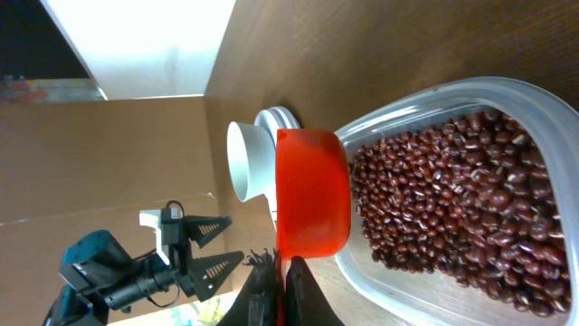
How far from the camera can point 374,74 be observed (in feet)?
0.892

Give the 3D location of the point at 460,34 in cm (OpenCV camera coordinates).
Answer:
(11.5, -8.4, 19.2)

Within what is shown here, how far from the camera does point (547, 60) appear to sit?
0.498 ft

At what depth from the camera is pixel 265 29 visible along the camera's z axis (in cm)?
51.4

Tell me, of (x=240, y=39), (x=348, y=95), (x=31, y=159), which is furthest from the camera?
(x=31, y=159)

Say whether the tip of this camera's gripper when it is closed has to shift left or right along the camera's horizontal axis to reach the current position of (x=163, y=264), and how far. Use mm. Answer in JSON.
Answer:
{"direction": "left", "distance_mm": 185}

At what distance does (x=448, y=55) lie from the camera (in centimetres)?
20.3

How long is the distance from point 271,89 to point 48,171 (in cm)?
97.3

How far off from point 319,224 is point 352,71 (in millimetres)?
237

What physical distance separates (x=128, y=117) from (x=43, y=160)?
31.3 cm

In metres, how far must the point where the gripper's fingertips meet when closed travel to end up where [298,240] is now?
0.012

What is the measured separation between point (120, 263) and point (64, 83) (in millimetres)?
874

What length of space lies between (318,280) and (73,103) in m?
1.116

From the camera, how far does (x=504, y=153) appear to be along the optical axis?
12.8 centimetres

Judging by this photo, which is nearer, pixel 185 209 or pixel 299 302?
pixel 299 302

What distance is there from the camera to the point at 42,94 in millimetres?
1038

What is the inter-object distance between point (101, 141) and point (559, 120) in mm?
1264

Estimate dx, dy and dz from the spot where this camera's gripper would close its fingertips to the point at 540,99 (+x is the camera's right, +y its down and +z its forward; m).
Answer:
(0.087, -0.056, 0.004)

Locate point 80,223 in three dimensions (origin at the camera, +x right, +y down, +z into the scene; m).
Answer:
(-0.742, 0.218, 1.045)

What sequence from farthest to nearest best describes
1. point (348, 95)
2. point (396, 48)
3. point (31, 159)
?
point (31, 159) → point (348, 95) → point (396, 48)

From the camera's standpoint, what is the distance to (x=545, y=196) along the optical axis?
0.116 meters

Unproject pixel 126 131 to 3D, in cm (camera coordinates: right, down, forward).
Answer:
(-61.6, -11.8, 112.0)

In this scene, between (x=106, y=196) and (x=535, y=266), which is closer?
(x=535, y=266)

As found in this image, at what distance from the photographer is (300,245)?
0.103m

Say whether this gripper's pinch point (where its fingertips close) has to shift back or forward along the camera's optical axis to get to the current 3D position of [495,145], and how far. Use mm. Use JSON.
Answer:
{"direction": "forward", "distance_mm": 35}

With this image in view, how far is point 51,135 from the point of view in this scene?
1.036m

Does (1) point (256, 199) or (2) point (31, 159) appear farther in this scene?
(2) point (31, 159)
